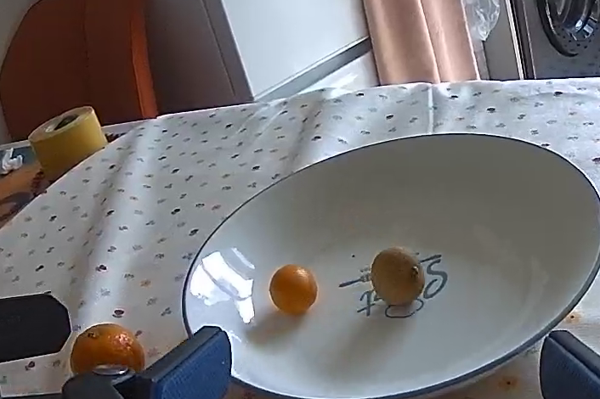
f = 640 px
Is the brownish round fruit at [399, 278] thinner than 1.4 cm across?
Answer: Nope.
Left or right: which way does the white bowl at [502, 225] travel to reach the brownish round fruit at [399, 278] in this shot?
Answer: Left.
